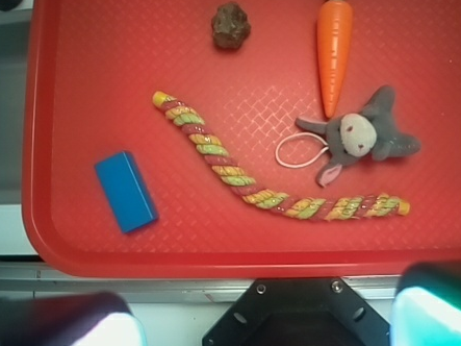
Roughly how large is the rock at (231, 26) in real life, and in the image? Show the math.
True size ≈ 3.9 cm
Opposite edges: (231, 2), (231, 50)
Apparent size = 50 − 2 = 48 px
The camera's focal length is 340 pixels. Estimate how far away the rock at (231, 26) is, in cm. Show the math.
Distance from the camera = focal length × true size / apparent size = 340 × 3.9 / 48 = 27.6 cm
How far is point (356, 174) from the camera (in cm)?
29.4
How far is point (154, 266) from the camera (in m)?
0.278
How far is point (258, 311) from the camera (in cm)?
27.8
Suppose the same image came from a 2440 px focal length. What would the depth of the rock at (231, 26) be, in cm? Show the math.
Distance from the camera = focal length × true size / apparent size = 2440 × 3.9 / 48 = 198.2 cm
